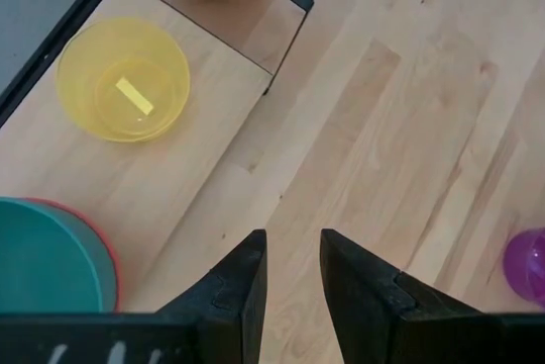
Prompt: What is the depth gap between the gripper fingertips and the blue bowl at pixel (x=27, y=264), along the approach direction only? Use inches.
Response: 5.4 in

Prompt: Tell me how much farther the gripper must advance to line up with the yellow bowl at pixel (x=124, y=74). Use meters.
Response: 0.260 m

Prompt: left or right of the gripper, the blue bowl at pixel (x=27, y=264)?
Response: left

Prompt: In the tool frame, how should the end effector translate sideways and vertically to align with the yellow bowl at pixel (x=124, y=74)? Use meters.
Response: left by 0.159 m, up by 0.048 m

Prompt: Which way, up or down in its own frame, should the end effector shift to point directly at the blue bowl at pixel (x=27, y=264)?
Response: down

